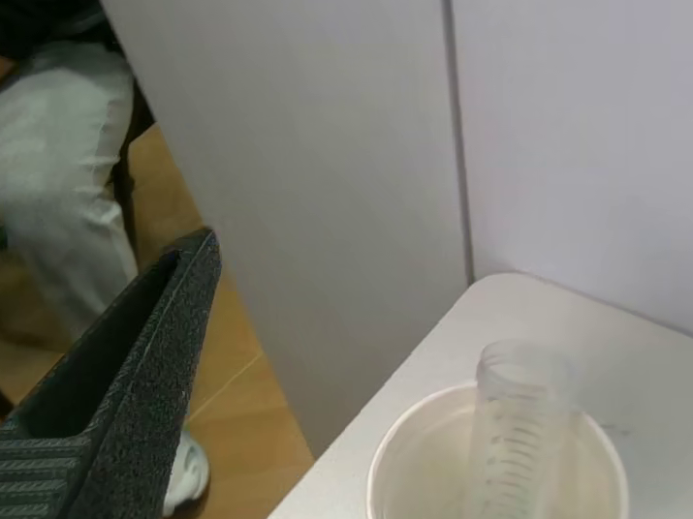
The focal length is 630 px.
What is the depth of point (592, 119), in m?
0.311
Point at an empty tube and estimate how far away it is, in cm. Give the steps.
Pixel: (515, 462)
Edge pixels: (471, 466), (556, 475)
Apparent size = √((556 − 471)² + (475 − 466)²) = 85 px
True size ≈ 2.9 cm
Distance from the camera = focal length × true size ÷ apparent size = 630 × 2.9 ÷ 85 = 21.5 cm
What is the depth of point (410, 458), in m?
0.222
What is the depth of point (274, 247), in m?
0.716
